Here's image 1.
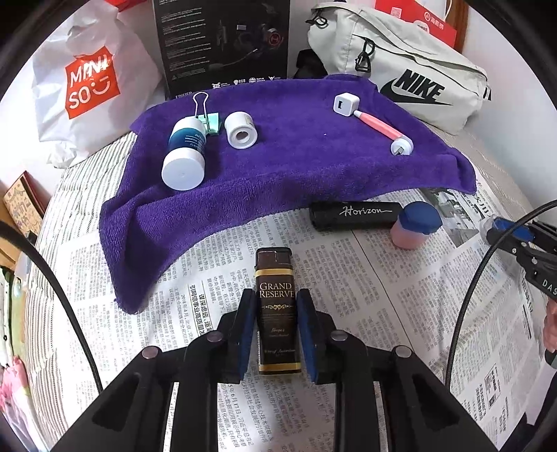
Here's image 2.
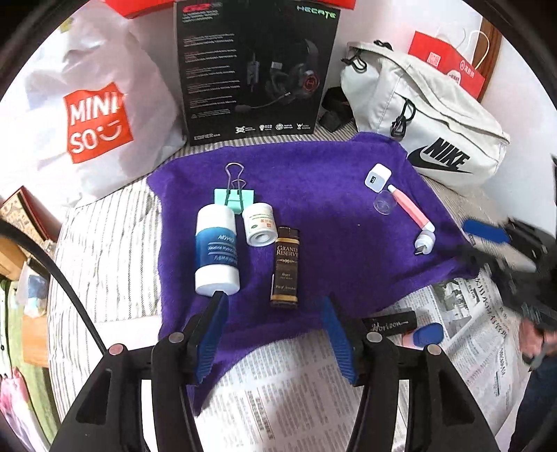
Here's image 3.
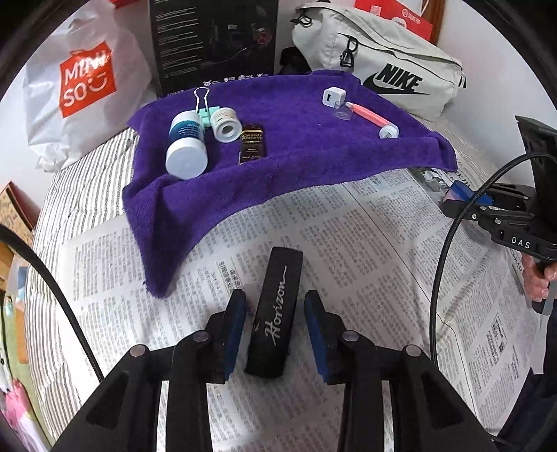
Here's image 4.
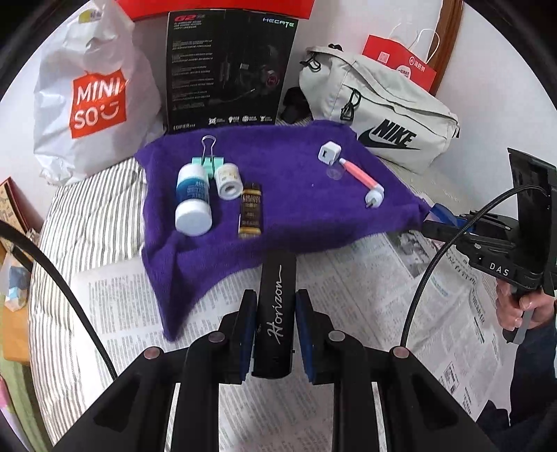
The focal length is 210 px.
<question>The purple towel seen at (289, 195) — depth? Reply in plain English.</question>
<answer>Maybe 25.9 centimetres.</answer>
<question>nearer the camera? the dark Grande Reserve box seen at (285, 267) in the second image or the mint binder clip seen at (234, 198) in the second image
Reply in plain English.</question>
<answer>The dark Grande Reserve box, it seems.</answer>
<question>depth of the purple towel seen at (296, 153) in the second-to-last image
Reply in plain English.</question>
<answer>Maybe 14.2 centimetres.</answer>
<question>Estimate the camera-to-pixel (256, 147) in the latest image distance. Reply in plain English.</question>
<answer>30.6 centimetres from the camera.</answer>
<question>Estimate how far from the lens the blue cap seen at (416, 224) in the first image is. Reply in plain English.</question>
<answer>Around 12.0 centimetres.</answer>
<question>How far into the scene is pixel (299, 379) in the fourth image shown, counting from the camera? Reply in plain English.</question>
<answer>14.3 centimetres from the camera.</answer>
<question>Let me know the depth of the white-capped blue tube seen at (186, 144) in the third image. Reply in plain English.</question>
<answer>Approximately 14.6 centimetres.</answer>
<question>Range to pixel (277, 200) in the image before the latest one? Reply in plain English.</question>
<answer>Somewhere near 16.7 centimetres.</answer>
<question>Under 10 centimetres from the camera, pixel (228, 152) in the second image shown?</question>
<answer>Nope</answer>
